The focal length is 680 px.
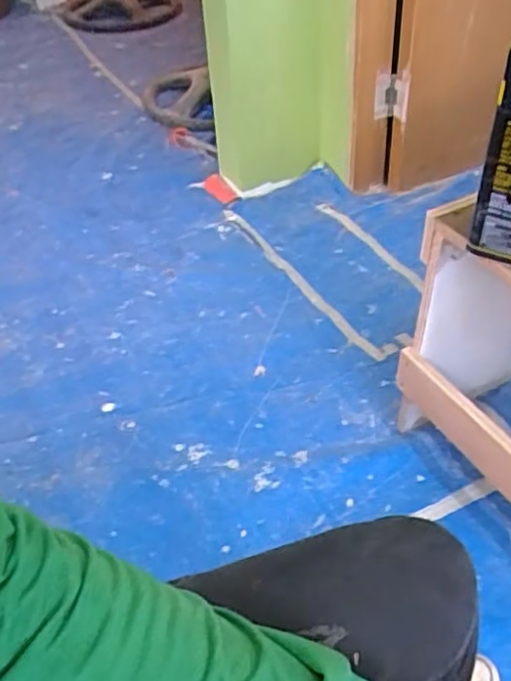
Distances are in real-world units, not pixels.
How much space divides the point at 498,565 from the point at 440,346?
33.6 cm

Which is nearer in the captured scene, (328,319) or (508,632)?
(508,632)

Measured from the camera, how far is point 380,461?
3.686ft

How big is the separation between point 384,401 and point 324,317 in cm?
24.0

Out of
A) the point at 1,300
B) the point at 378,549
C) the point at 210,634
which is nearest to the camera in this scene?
the point at 210,634

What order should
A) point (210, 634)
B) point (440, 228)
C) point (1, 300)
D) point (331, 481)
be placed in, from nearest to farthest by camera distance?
point (210, 634) < point (440, 228) < point (331, 481) < point (1, 300)

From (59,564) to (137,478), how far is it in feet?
2.563

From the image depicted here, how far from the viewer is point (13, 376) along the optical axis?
4.438 ft

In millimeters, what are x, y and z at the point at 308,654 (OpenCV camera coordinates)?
(29, 174, 375)

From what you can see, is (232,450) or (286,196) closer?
(232,450)

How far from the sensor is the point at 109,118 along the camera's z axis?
2042 mm

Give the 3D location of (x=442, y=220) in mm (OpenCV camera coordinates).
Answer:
(237, -152, 862)

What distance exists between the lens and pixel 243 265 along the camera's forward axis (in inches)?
58.71

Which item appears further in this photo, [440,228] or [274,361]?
[274,361]

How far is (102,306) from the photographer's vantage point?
1480 mm

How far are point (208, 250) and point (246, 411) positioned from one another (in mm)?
487

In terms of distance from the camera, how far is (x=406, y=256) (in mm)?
1462

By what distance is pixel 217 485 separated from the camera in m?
1.114

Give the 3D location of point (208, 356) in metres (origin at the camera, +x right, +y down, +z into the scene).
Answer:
(-0.091, 0.031, 1.345)

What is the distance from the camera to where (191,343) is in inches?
54.39

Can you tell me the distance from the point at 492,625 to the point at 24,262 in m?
1.191

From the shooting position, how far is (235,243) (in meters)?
1.575

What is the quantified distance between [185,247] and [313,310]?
375mm
